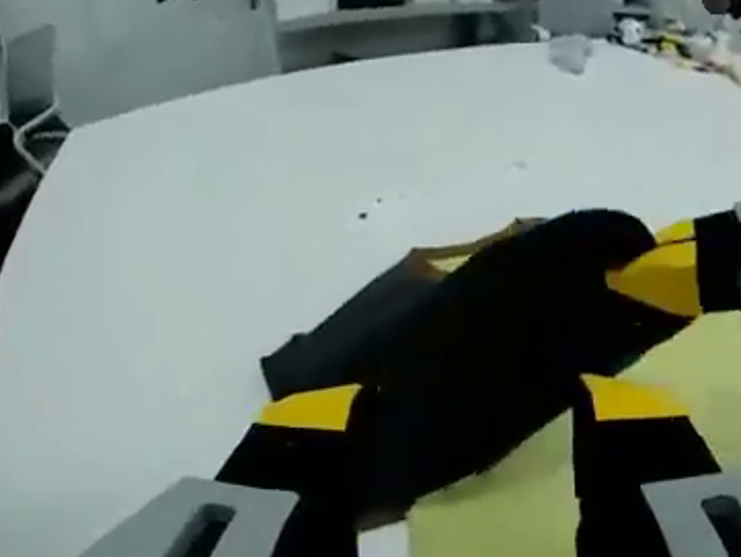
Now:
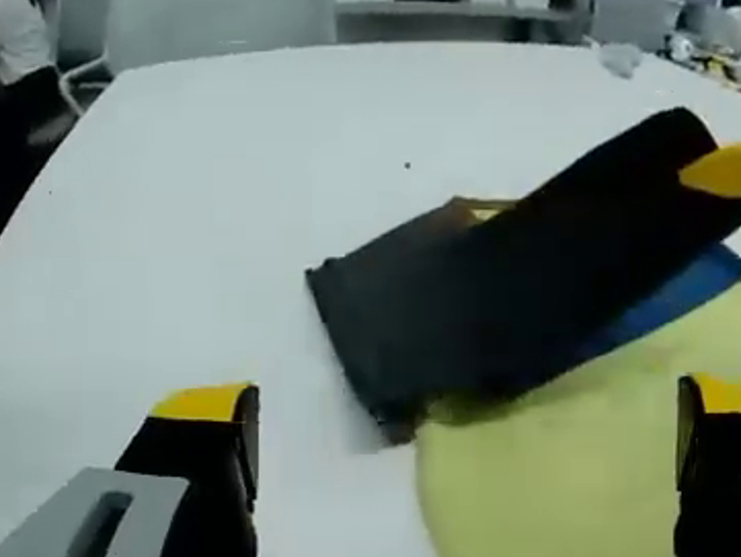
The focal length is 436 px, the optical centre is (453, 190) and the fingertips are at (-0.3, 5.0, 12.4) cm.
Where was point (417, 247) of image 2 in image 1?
[383, 313]
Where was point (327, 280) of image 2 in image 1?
[295, 361]
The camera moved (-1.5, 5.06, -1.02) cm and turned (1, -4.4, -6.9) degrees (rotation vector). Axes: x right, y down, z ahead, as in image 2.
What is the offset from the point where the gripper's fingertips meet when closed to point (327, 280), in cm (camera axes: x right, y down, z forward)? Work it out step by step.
Match in image 1: (295, 361)
Lens distortion: too large to triangulate
Estimated depth ≈ 30.0 cm
Right of the camera ≈ -9.1 cm
Down from the camera ≈ 6.5 cm
From the fingertips = (right, down, depth) − fingertips = (-9.1, 6.5, 30.0) − (-0.3, 5.0, 12.4) = (-8.8, 1.5, 17.6) cm
Between the fingers? no
